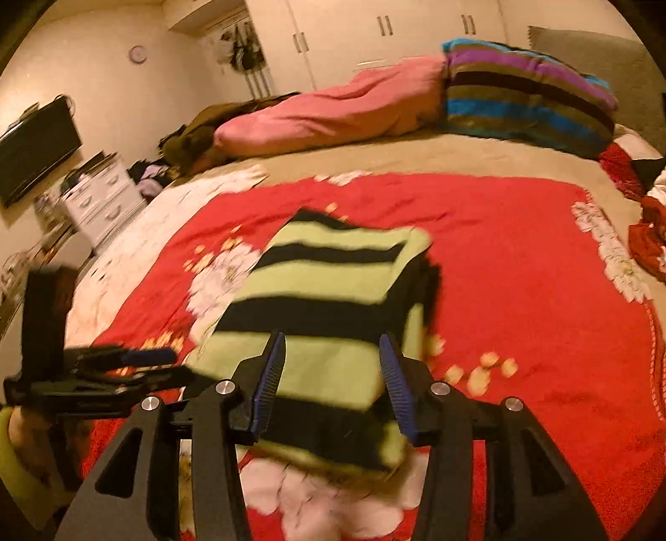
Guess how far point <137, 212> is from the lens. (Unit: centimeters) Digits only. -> 141.7
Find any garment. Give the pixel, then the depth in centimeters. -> <334, 292>, 20.6 cm
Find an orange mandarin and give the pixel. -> orange mandarin not visible
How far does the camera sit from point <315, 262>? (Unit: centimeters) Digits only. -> 24.0
